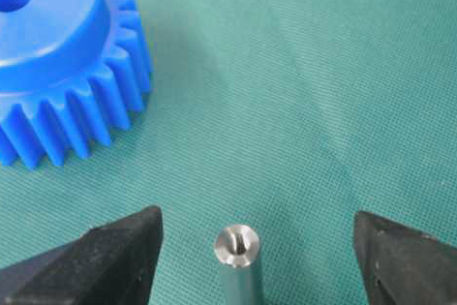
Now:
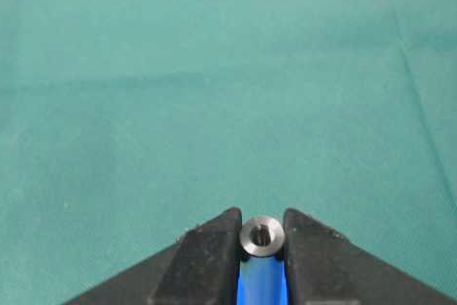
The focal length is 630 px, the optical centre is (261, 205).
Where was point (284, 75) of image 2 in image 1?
out of view
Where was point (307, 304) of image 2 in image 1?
on the gripper
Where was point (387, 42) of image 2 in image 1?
out of view
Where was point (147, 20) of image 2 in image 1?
out of view
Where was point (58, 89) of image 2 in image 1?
out of view
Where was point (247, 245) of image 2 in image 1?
moved
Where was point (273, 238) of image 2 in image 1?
moved
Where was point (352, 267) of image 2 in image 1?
on the gripper
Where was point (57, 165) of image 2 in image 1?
out of view
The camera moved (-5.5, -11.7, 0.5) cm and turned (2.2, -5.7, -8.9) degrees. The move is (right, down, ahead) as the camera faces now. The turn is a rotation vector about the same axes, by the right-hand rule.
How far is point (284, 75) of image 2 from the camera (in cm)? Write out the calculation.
Same point in image 1: out of view, so can't triangulate
Estimated depth ≈ 33.7 cm
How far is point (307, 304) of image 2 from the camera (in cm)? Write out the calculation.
Same point in image 1: it moves with the camera, so can't triangulate
Estimated depth ≈ 10.1 cm
